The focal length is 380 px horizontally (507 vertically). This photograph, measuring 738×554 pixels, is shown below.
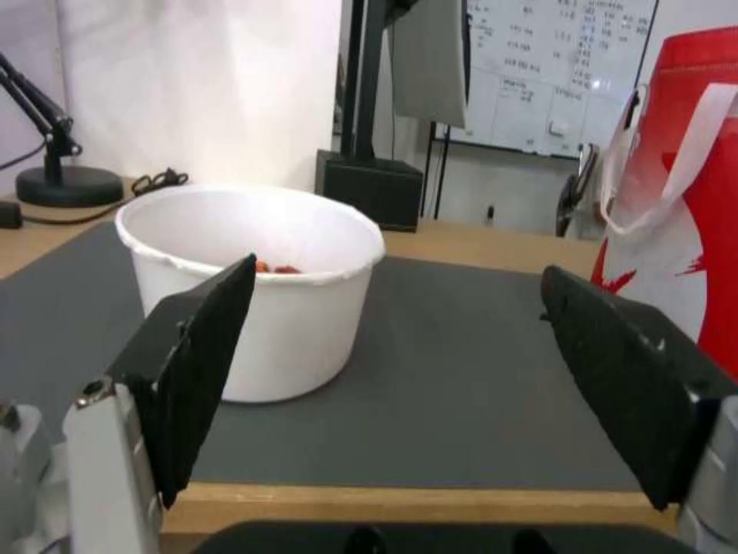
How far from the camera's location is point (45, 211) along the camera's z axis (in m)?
0.577

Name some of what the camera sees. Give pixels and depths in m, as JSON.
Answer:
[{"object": "white round bowl", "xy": [304, 331], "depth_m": 0.285}, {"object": "takeout bag", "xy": [685, 191], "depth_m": 0.397}]

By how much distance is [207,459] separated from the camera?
25.7 centimetres

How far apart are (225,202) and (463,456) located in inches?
12.94

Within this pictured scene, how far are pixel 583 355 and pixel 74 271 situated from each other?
1.674 feet

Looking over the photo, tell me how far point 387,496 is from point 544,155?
328.8cm

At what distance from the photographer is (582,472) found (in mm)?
302

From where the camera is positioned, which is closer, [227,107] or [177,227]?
[177,227]

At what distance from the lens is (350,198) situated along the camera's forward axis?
0.726 m

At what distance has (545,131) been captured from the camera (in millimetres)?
3007

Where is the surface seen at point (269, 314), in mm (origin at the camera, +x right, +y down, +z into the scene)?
(-70, 21, 266)

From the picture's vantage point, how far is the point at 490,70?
2.841 meters

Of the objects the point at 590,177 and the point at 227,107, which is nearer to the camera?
the point at 227,107

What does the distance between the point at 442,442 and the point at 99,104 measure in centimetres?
85.8

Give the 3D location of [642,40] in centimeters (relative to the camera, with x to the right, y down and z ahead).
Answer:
(215.6, -137.5, 289.0)

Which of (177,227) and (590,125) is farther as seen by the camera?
(590,125)

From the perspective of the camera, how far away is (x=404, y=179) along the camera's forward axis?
2.437 feet

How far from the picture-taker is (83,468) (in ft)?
0.198
